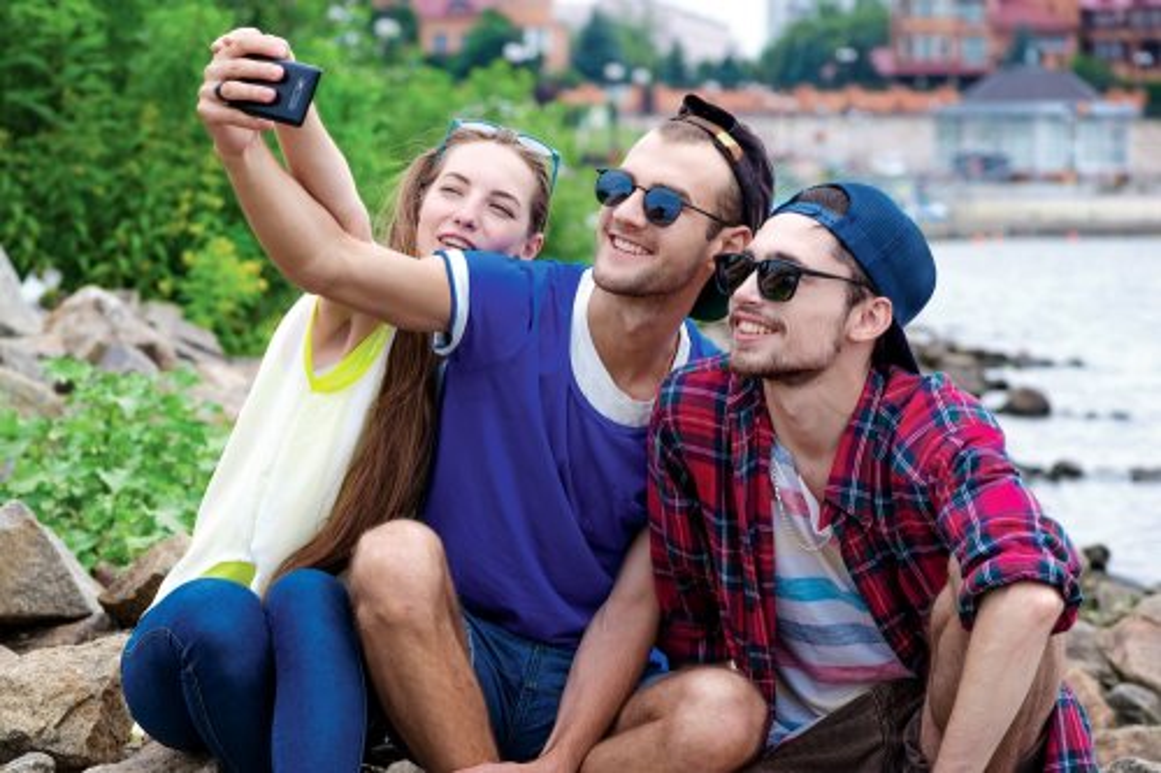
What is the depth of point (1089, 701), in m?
6.516
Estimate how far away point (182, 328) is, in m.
9.480
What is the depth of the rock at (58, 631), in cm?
471.5
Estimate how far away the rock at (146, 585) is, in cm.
472.3
